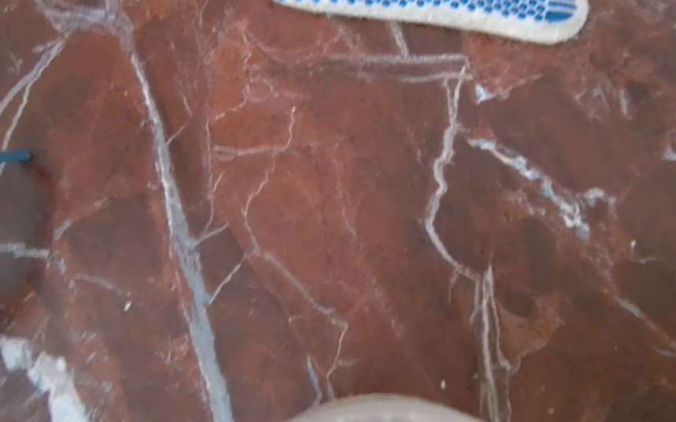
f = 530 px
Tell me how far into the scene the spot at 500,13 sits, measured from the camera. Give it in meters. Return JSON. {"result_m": 0.210}
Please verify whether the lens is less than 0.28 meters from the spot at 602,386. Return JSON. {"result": true}
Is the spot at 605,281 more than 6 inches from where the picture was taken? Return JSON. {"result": true}
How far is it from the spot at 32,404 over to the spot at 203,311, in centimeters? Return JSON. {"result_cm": 6.6}
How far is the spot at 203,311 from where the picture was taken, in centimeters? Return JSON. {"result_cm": 19.9}
